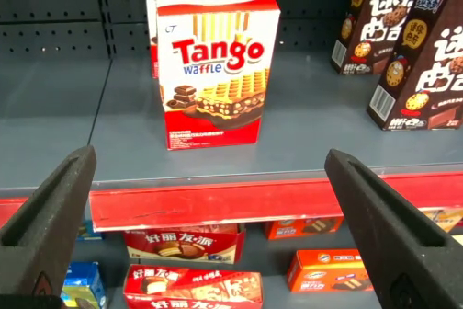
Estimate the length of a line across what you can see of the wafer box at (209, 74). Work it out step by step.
Actual size ≈ 9.9 cm
Edge pixels: (158, 74), (269, 74)
Size in the image = 269 - 158 = 111 px
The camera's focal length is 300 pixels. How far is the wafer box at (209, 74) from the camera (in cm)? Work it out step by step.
Distance = focal length × actual size / size in the image = 300 × 9.9 / 111 = 26.8 cm
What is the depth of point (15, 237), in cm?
7.8
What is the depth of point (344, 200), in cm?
10.8
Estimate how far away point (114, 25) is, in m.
0.445
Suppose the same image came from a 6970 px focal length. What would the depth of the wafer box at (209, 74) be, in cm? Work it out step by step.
Distance = focal length × actual size / size in the image = 6970 × 9.9 / 111 = 621.6 cm
